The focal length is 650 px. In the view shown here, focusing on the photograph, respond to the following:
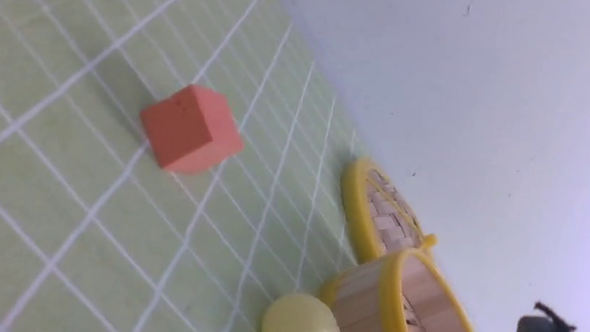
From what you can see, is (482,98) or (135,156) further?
(482,98)

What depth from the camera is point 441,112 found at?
77.3 centimetres

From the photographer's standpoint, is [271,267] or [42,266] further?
[271,267]

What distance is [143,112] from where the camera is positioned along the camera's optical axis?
370mm

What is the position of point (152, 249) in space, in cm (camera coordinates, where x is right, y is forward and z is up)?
(-6.9, 32.5, -4.1)

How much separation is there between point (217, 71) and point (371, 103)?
1.056 ft

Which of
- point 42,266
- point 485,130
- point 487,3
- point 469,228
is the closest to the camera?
point 42,266

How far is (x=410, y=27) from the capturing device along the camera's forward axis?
733 mm

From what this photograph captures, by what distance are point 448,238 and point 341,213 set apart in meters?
0.299

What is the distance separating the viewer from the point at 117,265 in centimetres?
29.6

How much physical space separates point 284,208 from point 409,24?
335 mm

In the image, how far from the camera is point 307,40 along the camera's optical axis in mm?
761

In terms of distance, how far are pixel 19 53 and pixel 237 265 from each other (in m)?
0.163

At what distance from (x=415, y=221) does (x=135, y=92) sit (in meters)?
0.402

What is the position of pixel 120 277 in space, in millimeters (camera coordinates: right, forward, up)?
(-76, 294, -49)

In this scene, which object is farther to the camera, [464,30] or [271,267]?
[464,30]

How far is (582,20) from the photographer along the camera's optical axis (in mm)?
695

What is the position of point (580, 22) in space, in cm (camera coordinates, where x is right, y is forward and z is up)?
(31.2, 69.7, 15.7)

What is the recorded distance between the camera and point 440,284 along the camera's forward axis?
0.560 meters

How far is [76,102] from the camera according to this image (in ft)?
1.064

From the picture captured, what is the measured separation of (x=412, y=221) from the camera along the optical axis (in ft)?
2.281

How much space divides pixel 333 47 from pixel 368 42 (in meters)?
0.041

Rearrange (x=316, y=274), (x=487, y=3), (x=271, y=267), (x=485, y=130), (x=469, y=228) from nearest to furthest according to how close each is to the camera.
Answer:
(x=271, y=267), (x=316, y=274), (x=487, y=3), (x=485, y=130), (x=469, y=228)
